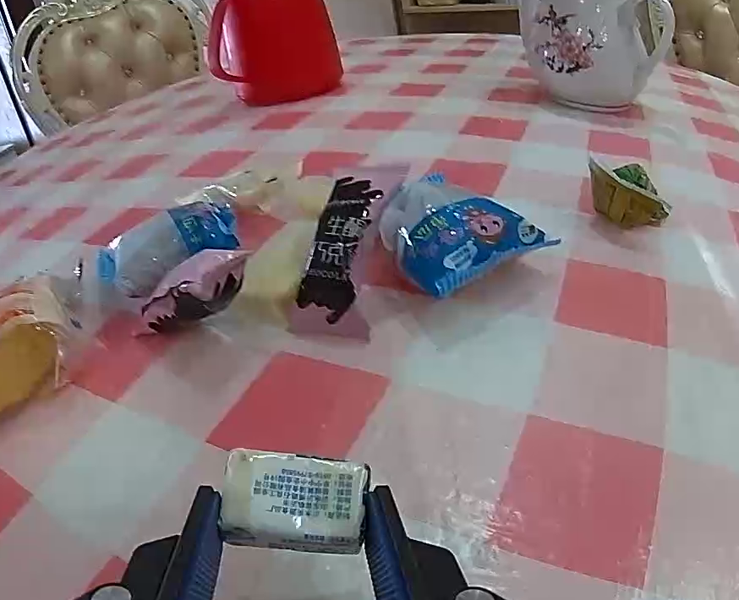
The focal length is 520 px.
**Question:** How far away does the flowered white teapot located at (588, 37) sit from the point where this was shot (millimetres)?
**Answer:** approx. 416 millimetres

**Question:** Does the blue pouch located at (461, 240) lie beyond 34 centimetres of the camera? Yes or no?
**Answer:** no

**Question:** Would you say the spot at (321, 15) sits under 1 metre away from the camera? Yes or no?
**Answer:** yes

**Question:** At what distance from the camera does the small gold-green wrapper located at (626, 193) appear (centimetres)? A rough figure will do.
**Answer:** approx. 27 centimetres

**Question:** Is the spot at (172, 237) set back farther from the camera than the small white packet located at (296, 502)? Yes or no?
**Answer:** yes

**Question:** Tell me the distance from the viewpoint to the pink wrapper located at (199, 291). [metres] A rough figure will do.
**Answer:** approx. 0.21 metres

